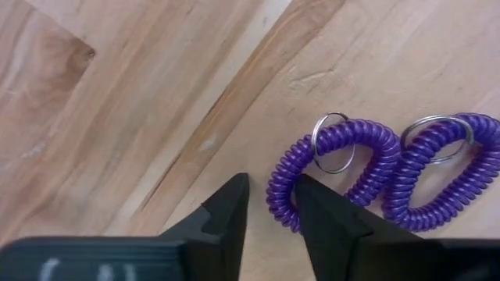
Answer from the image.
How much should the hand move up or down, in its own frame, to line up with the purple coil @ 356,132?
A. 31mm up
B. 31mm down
A
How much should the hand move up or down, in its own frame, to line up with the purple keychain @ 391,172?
16mm up
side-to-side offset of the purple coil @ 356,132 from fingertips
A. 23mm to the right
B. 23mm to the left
A
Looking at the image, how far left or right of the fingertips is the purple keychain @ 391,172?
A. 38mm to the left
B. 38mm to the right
B
